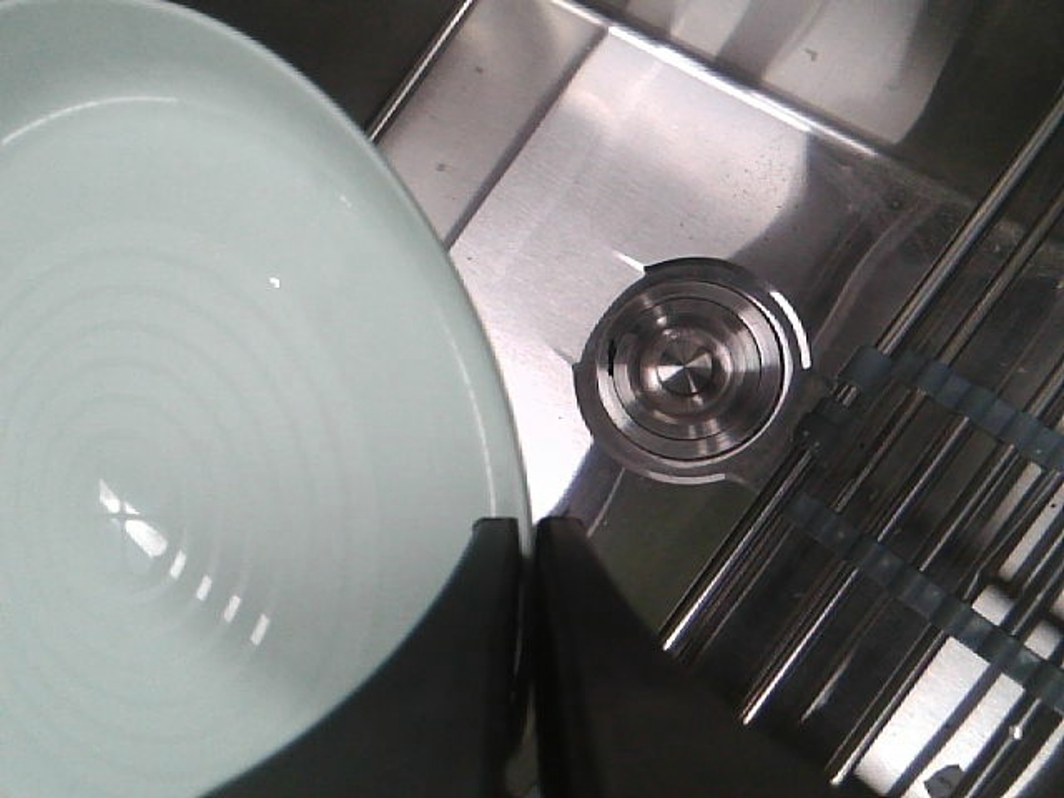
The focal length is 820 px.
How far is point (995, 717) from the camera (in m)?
0.323
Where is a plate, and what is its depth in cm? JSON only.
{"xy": [256, 431], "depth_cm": 15.1}
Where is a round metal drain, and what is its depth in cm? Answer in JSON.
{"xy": [685, 369], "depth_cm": 49.6}
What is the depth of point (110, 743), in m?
0.146
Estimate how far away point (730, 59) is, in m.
0.513
